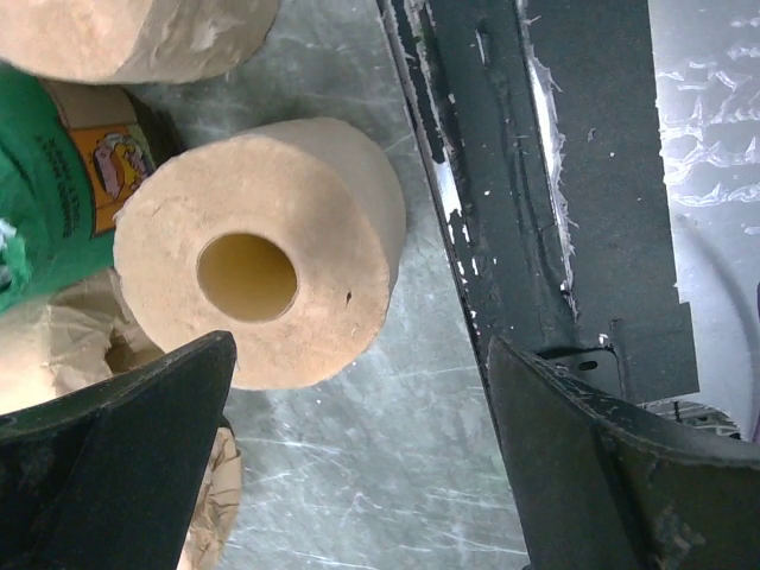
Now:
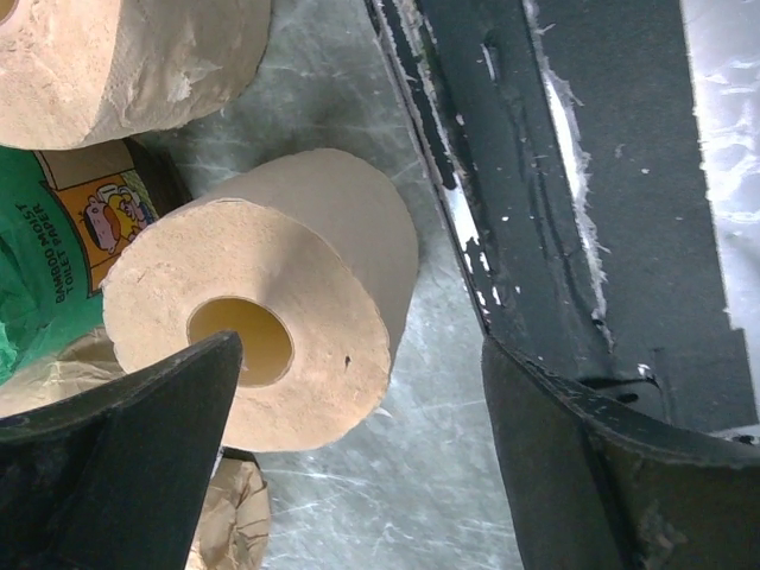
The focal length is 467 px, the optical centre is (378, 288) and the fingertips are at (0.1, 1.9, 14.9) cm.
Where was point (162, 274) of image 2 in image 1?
[178, 208]
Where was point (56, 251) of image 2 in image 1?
[67, 185]
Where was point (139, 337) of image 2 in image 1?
[147, 271]
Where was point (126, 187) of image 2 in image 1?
[130, 138]
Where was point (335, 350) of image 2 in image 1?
[338, 286]
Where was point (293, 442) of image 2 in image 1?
[290, 379]
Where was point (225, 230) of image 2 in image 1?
[245, 166]
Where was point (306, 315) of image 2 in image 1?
[314, 251]
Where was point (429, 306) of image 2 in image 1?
[411, 275]
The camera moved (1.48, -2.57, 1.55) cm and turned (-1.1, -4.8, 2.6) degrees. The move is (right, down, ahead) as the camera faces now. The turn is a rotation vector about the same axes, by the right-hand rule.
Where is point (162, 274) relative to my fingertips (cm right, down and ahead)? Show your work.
Match in image 1: (178, 208)
Lens distortion: small
With the camera's turn undone = (178, 208) rotated by (1.1, 4.8, -2.6) degrees = (219, 209)
Disparity in y = 209 - 274 = -65 px
Pixels from centre = 209 - 288 = -79 px
Depth = (focal length * move down - pixels from centre * move ahead) / disparity = (467 * (-2.57) - (-79) * 1.55) / (-65) = (-1200.19 - (-122.45)) / (-65) = -1077.74 / (-65) = 16.6 cm
Right of the camera = (x - centre x) * depth / focal length = (162 - 378) * 16.6 / 467 = -7.7 cm
Down from the camera = (y - centre y) * depth / focal length = (274 - 288) * 16.6 / 467 = -0.5 cm
From the fingertips = (right, down, depth) - fingertips = (-7.7, -0.5, 16.6) - (0.1, 1.9, 14.9) = (-7.8, -2.4, 1.7) cm
Would the fingertips close on that exact spot? no
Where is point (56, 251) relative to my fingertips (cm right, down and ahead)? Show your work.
Match in image 1: (67, 185)
Lens distortion: small
With the camera's turn undone = (67, 185) rotated by (1.1, 4.8, -2.6) degrees = (115, 194)
Disparity in x = 115 - 56 = 59 px
Pixels from centre = 115 - 378 = -263 px
Depth = (focal length * move right - pixels from centre * move ahead) / disparity = (467 * 1.48 - (-263) * 1.55) / 59 = (691.16 - (-407.65)) / 59 = 1098.81 / 59 = 18.6 cm
Right of the camera ≈ -13.0 cm
Down from the camera ≈ -1.5 cm
From the fingertips = (right, down, depth) - fingertips = (-13.0, -1.5, 18.6) - (0.1, 1.9, 14.9) = (-13.1, -3.4, 3.7) cm
Would the fingertips close on that exact spot? no
